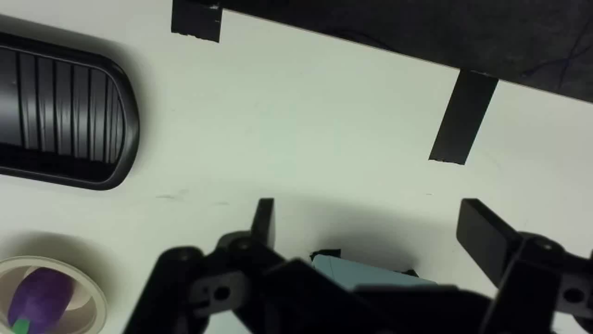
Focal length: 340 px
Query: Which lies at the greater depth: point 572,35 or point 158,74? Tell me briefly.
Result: Between point 572,35 and point 158,74, the object deeper in the scene is point 572,35.
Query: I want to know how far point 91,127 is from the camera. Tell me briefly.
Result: Seen from the camera, point 91,127 lies at a depth of 39.0cm.
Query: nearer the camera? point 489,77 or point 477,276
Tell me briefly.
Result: Checking point 489,77 against point 477,276, the one with less depth is point 489,77.
